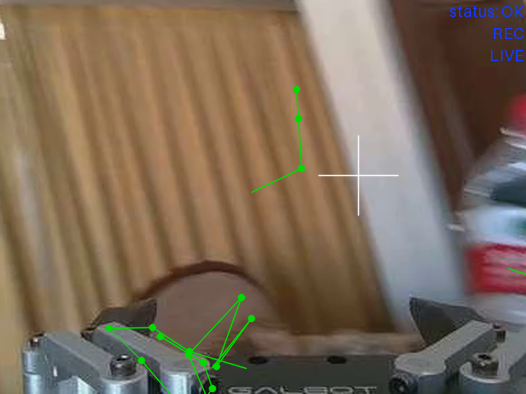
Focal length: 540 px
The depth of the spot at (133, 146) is 8.2 feet.
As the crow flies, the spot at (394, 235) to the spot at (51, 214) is 4.9 feet.
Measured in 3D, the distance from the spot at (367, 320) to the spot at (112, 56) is 6.3 feet.
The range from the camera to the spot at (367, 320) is 9.8 feet.
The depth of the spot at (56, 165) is 7.4 feet.
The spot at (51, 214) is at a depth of 7.2 feet.
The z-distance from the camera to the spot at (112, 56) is 8.3 feet.
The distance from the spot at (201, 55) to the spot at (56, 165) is 3.2 feet.
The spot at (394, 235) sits 8.1 feet from the camera.
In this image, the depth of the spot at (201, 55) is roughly 9.2 feet.
